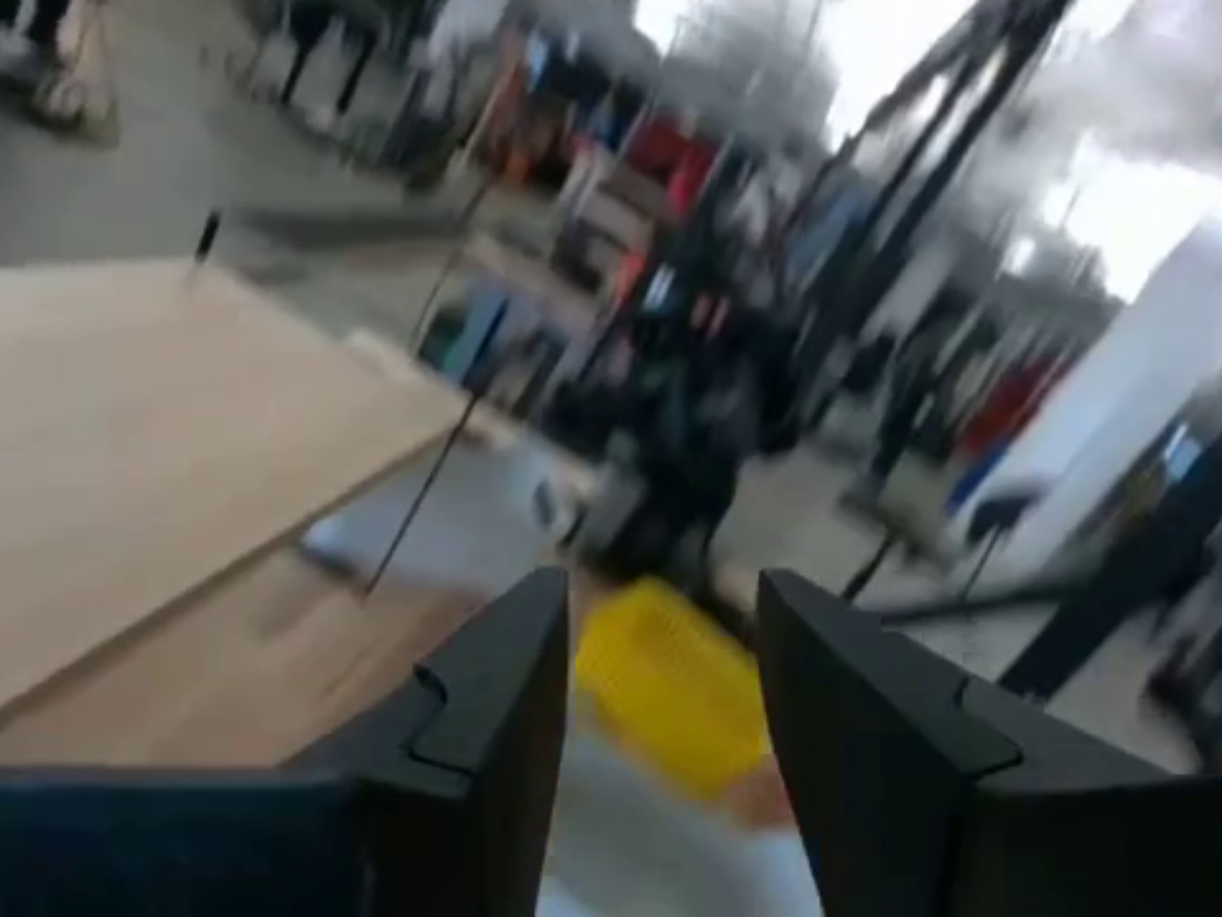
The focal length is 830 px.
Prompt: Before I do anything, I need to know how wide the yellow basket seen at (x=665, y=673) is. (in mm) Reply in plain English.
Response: The yellow basket seen at (x=665, y=673) measures 152 mm across.

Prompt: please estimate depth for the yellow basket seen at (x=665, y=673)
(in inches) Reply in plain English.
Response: The yellow basket seen at (x=665, y=673) appears at a camera distance of 22.8 in.

